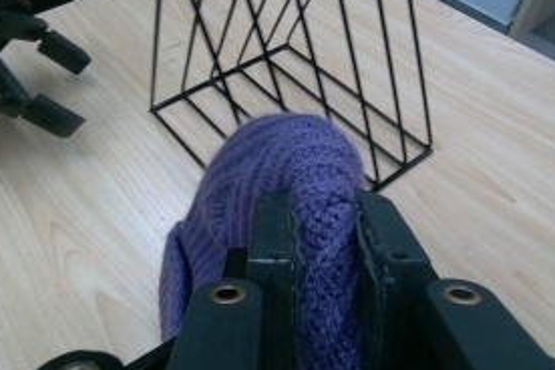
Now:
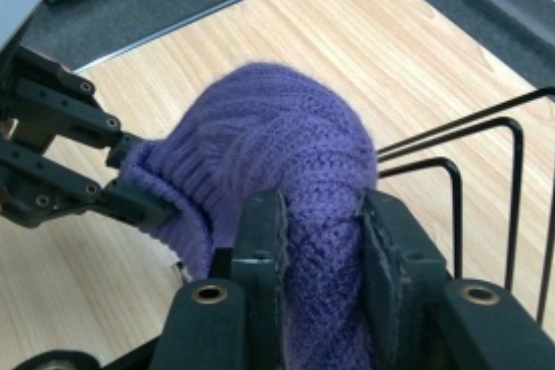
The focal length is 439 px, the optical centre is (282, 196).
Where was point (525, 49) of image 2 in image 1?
hidden
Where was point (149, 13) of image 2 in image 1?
hidden
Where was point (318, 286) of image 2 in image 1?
moved
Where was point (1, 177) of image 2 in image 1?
moved
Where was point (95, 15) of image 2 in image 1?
hidden
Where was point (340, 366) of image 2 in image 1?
moved
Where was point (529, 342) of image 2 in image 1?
on the gripper
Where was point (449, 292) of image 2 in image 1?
on the gripper
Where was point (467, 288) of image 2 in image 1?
on the gripper
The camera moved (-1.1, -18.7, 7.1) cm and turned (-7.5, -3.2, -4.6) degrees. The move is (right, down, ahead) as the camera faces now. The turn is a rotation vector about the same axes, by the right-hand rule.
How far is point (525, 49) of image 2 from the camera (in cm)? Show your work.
Match in image 1: hidden, so can't triangulate
Estimated depth ≈ 123.3 cm
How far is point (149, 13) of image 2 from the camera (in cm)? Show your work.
Match in image 1: hidden, so can't triangulate
Estimated depth ≈ 134.8 cm
